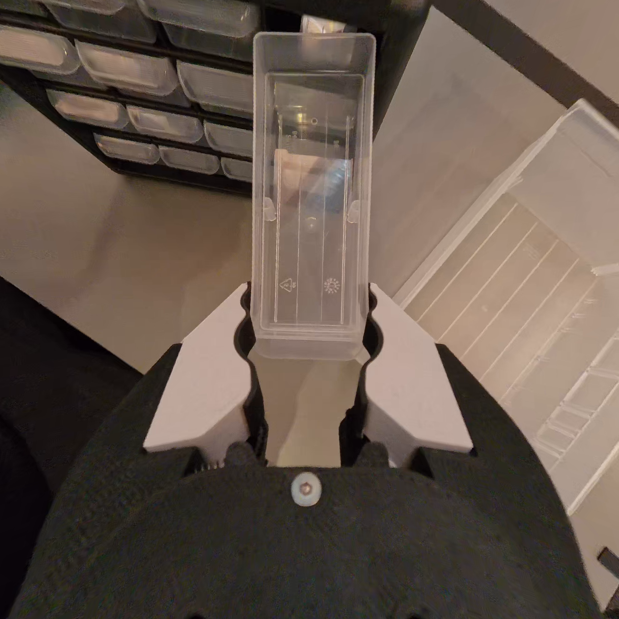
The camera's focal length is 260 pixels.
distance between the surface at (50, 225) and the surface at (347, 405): 401mm
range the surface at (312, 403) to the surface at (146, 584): 276mm
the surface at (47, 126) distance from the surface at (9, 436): 349mm
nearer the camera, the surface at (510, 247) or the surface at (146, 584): the surface at (146, 584)
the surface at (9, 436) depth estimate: 278mm
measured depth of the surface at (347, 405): 306mm
